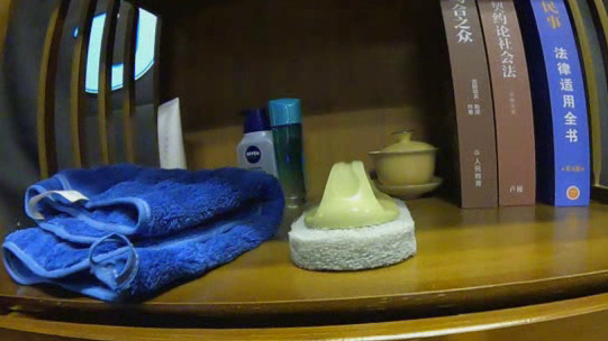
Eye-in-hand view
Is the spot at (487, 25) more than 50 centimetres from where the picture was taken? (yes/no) No.
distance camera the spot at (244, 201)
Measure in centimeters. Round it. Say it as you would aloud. Twenty-six centimetres.
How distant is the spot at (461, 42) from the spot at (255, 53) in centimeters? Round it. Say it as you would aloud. Thirty centimetres.
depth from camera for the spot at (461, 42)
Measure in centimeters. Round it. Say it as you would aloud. Thirty centimetres.
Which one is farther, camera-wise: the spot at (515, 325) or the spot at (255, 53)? The spot at (255, 53).
